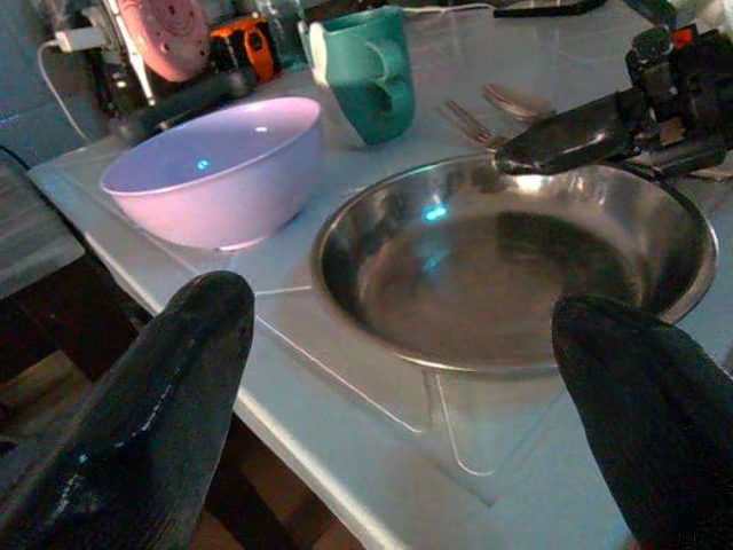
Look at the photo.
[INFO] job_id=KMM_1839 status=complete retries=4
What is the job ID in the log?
The job ID is KMM_1839.
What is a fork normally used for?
It is used for picking up and eating food.
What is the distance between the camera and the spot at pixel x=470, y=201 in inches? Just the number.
10
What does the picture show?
A robot's gripper reaches over a table holding dishes and cutlery.
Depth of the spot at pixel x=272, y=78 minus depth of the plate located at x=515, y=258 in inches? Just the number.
18
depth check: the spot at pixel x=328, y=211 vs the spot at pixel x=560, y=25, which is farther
spot at pixel x=560, y=25
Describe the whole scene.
A pale table holds a light purple bowl, a shiny round metal dish, a green mug and some cutlery. Two dark gripper fingers frame the foreground, and another dark mechanical gripper reaches in from the right. Assorted items and a white cable sit toward the back left.
